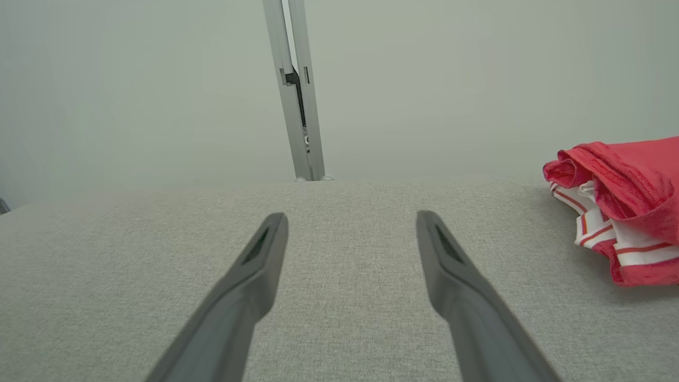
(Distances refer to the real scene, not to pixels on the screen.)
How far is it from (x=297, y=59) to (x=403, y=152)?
319mm

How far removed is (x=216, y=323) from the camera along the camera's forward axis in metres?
0.069

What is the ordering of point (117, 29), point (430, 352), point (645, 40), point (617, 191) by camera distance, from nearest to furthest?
point (430, 352), point (617, 191), point (645, 40), point (117, 29)

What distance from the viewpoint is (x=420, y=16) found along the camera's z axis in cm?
64.4

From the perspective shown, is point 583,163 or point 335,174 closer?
point 583,163

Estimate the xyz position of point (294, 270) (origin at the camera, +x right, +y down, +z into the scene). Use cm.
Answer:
(-4.3, 7.5, 30.4)

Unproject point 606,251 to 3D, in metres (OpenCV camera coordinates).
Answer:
(0.206, 0.047, 0.246)

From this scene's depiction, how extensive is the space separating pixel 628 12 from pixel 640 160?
53.8 centimetres

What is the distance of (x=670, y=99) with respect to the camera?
2.147ft

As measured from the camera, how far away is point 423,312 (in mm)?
251

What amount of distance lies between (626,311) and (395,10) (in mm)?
617

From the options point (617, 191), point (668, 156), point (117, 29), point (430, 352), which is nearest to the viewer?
point (430, 352)

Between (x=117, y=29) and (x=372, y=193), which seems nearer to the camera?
(x=372, y=193)

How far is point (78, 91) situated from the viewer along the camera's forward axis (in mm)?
798

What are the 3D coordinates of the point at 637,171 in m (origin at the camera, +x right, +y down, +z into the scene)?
(0.232, -0.016, 0.247)

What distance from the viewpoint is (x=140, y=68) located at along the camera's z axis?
0.755m

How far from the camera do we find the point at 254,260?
0.088 meters

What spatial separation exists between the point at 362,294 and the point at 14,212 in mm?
634

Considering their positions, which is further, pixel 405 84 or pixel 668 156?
pixel 405 84

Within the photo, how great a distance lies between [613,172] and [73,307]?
0.495 metres

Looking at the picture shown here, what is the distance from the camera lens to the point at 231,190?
19.26 inches

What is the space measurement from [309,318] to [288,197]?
216 mm

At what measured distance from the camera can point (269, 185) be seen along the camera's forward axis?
0.494 metres
